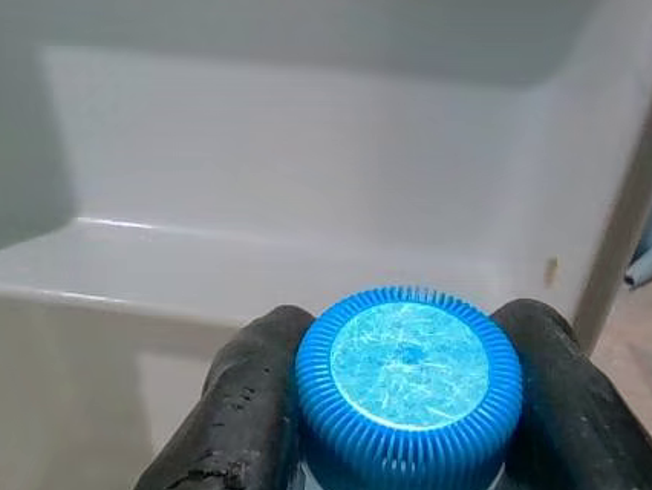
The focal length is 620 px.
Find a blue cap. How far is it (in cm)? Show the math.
Pixel: (406, 375)
Endpoints: (302, 405), (521, 405)
Size in the image = 521 - 302 = 219 px
Actual size ≈ 2.7 cm
Distance = focal length · actual size / size in the image = 620 · 2.7 / 219 = 7.6 cm
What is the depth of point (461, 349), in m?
0.08
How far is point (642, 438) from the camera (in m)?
0.07
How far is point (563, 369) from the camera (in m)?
0.07
